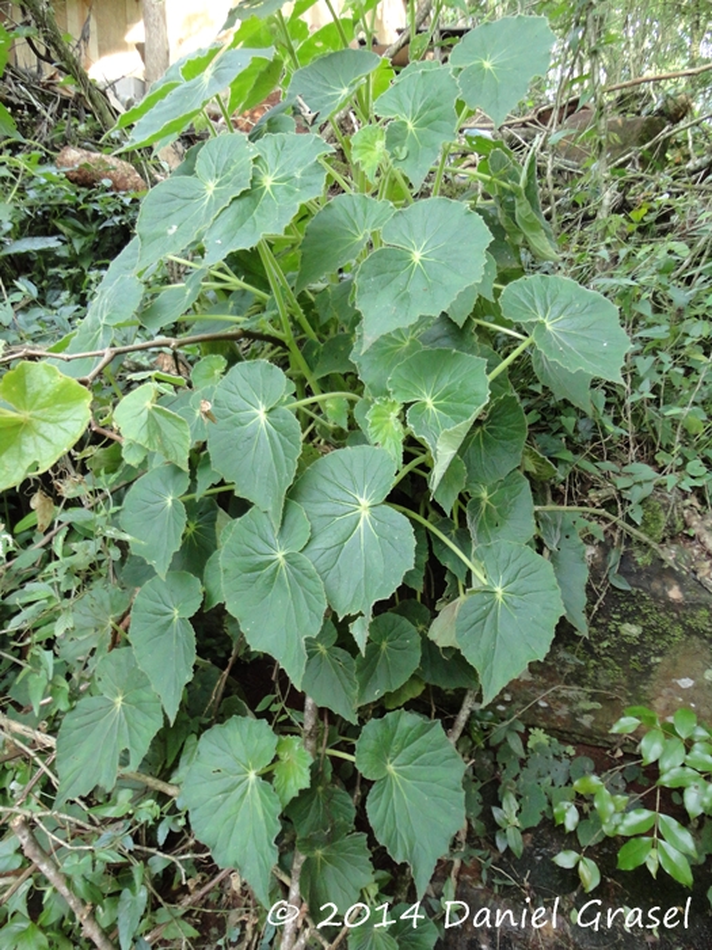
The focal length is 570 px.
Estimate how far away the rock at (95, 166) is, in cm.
201.2
